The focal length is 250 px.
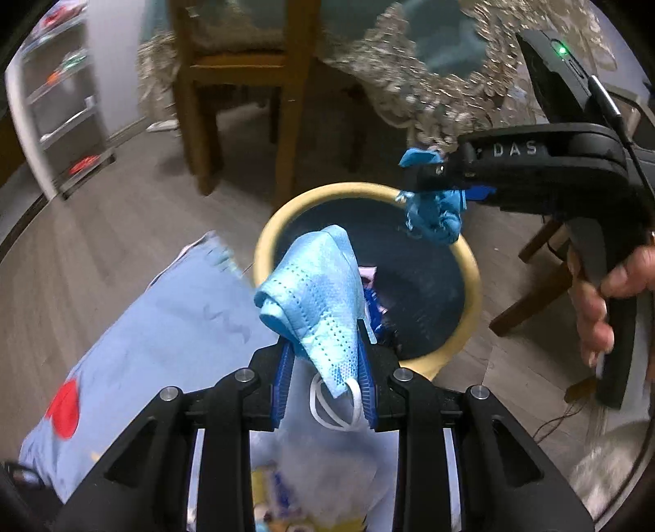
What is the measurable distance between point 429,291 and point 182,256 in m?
0.362

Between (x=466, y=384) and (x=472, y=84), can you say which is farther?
(x=466, y=384)

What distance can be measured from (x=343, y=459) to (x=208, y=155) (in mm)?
747

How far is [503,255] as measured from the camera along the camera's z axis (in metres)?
0.677

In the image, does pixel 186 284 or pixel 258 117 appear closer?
pixel 186 284

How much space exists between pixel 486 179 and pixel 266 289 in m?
0.107

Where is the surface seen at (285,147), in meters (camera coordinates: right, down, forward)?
(-0.076, -0.231, 0.442)

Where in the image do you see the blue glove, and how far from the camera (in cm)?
(434, 213), 15.7 cm

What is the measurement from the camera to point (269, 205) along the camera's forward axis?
0.686m

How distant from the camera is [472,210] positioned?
2.569 ft

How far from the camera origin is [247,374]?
3.05 inches

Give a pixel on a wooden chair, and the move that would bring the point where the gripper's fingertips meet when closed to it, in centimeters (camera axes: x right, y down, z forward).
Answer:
(242,82), offset (-15.5, -38.3, 23.0)

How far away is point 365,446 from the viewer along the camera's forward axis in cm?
18.1

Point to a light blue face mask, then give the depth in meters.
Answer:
(315, 299), 0.106 meters

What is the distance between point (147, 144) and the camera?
892 millimetres

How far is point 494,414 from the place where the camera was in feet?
0.172

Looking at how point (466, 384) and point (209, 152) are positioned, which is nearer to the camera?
point (466, 384)

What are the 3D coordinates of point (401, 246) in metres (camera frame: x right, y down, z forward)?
(0.123, -0.034, 0.391)

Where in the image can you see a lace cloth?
(450,94)

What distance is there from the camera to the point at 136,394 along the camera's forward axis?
17.9 cm

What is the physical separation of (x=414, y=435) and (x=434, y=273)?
0.329 metres
